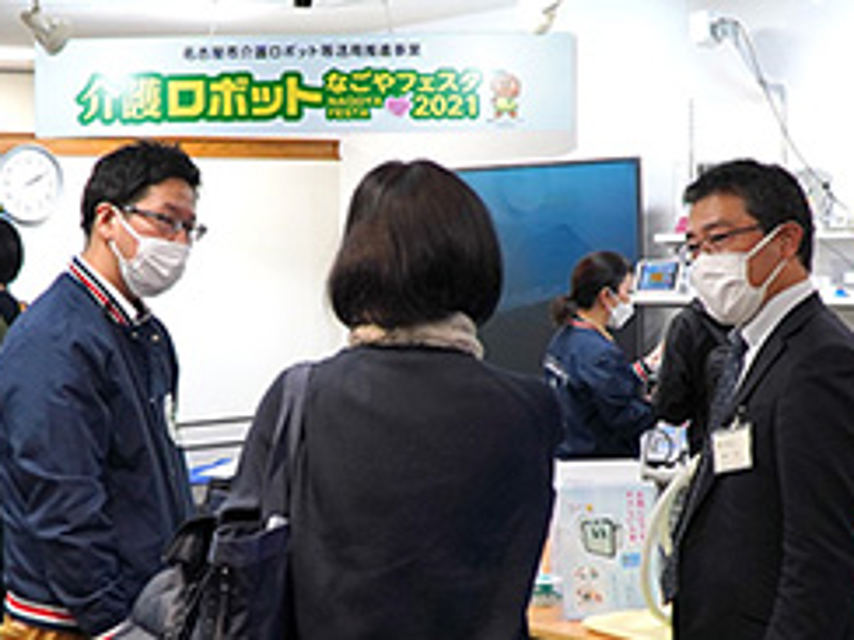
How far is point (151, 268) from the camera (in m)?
2.925
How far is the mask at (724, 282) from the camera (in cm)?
270.0
